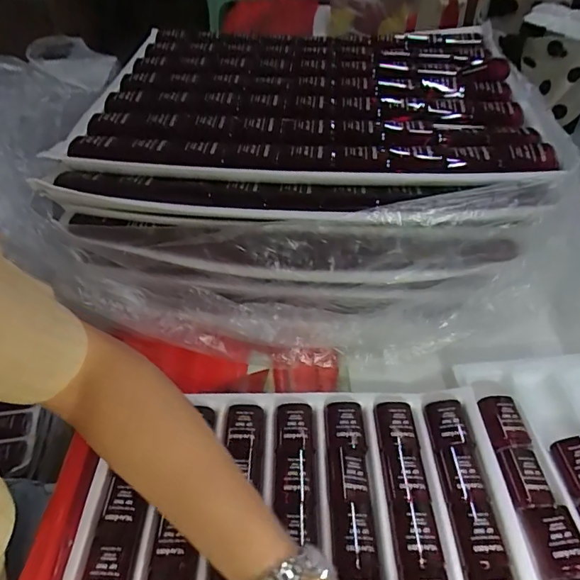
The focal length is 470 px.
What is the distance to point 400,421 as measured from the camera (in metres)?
0.378

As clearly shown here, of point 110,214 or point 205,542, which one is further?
point 110,214

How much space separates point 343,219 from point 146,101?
0.709 feet

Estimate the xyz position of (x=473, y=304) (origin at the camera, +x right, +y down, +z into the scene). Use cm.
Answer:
(13.8, 1.1, 35.2)

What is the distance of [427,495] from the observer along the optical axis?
0.338 m

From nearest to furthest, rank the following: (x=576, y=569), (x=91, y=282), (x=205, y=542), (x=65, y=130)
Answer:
(x=205, y=542) → (x=576, y=569) → (x=91, y=282) → (x=65, y=130)

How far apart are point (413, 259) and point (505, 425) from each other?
15.1cm

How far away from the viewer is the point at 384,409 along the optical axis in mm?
389

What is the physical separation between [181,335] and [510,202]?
29.4cm

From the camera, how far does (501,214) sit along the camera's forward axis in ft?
1.073

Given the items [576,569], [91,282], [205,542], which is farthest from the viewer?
[91,282]

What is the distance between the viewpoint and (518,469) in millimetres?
346

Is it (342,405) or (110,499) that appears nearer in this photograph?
(110,499)

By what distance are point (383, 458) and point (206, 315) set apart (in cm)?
19.3

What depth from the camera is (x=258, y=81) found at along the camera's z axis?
1.452 ft

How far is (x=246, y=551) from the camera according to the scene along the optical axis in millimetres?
240

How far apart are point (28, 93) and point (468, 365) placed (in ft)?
1.877

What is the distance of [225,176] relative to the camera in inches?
13.66

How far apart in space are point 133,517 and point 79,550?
0.133 feet

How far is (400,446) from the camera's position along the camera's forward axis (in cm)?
36.4

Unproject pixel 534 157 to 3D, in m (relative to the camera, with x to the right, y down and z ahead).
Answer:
(0.175, -0.094, 0.334)

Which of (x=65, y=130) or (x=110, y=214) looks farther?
(x=65, y=130)

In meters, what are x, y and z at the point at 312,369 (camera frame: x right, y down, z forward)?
(0.021, 0.074, 0.433)
